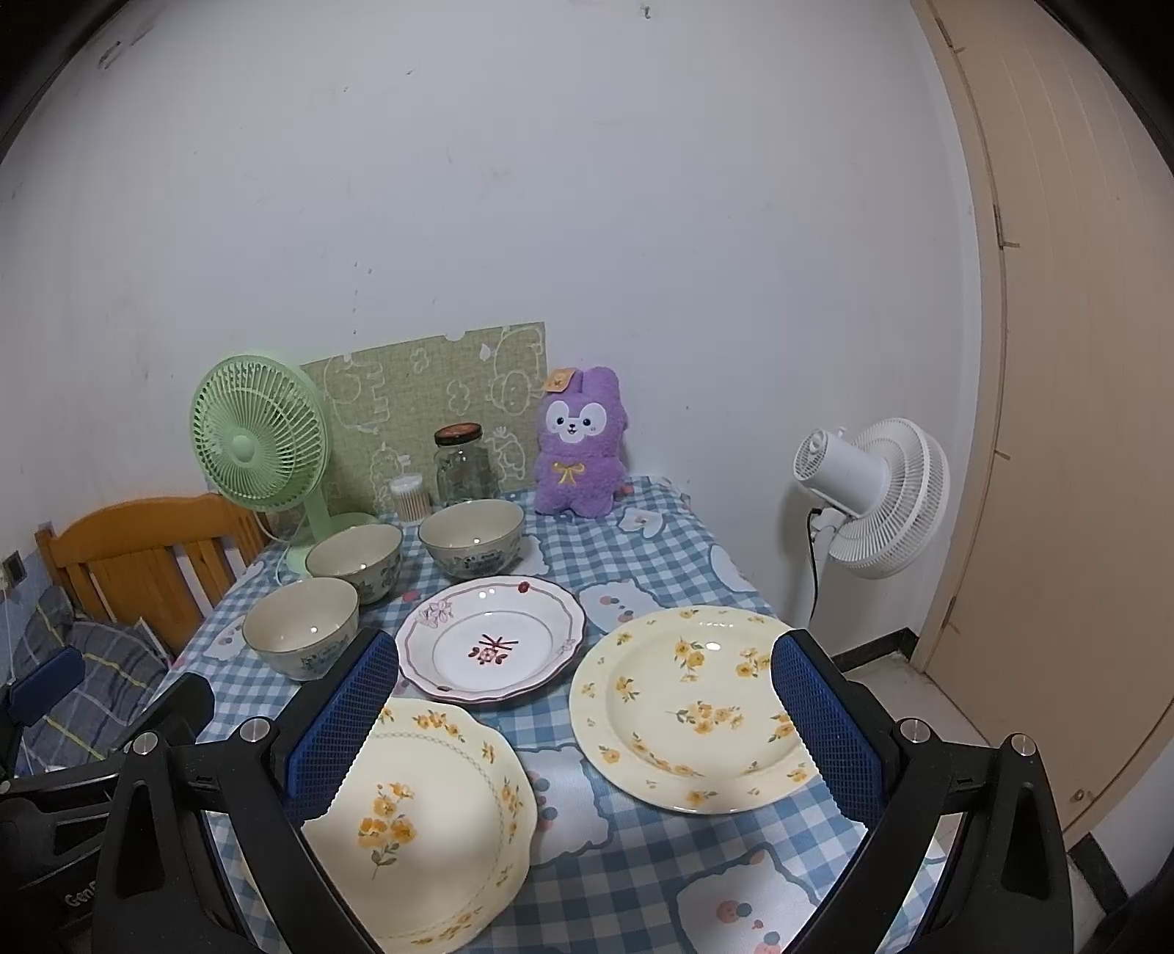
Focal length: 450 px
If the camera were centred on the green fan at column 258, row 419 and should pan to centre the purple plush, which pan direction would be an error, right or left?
left
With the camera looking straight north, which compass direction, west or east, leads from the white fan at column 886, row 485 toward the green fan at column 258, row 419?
west
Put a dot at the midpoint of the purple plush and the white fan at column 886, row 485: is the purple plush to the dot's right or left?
left
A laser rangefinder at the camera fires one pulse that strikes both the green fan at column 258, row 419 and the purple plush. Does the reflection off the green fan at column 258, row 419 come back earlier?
yes
